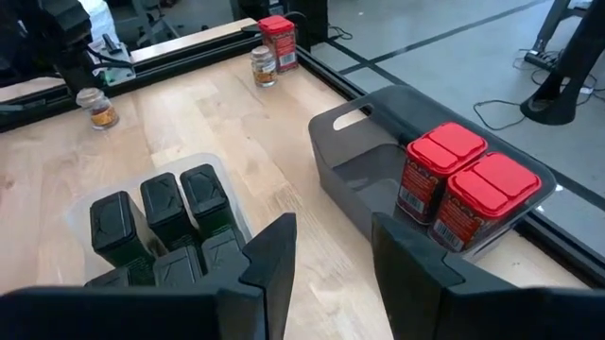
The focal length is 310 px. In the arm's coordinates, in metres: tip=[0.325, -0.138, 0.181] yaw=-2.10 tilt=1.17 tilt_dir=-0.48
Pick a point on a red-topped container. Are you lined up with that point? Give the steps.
Red-topped container: at (450, 146)
Spot straight below the gripper: below the image
Gap right in the image ≈ 0.112 m
Gap up in the image ≈ 0.150 m
Image right, in the arm's axes = (cos(yaw), sin(yaw)) = (cos(-2.10), sin(-2.10)) = (-0.505, -0.863)
Image up, in the arm's axes = (-sin(yaw), cos(yaw)) = (0.863, -0.505)
Move = gap right · image right + gap up · image up = 0.112 · (-0.505, -0.863) + 0.150 · (0.863, -0.505) = (0.073, -0.172) m
New position = tip + move = (0.325, -0.138) + (0.073, -0.172) = (0.398, -0.310) m
Distance to move = √(0.073² + (-0.172)²) = 0.187 m
Lined up (within 0.02 m)? 0.187 ≥ 0.02, so no
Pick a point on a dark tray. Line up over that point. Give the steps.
Dark tray: at (360, 151)
Spot straight below the gripper: below the image
Gap right in the image ≈ 0.041 m
Gap up in the image ≈ 0.242 m
Image right, in the arm's axes = (cos(yaw), sin(yaw)) = (cos(-2.10), sin(-2.10)) = (-0.505, -0.863)
Image up, in the arm's axes = (-sin(yaw), cos(yaw)) = (0.863, -0.505)
Move = gap right · image right + gap up · image up = 0.041 · (-0.505, -0.863) + 0.242 · (0.863, -0.505) = (0.188, -0.158) m
New position = tip + move = (0.325, -0.138) + (0.188, -0.158) = (0.513, -0.296) m
Distance to move = √(0.188² + (-0.158)²) = 0.246 m
Lined up already (within 0.02 m)? 0.246 ≥ 0.02, so no
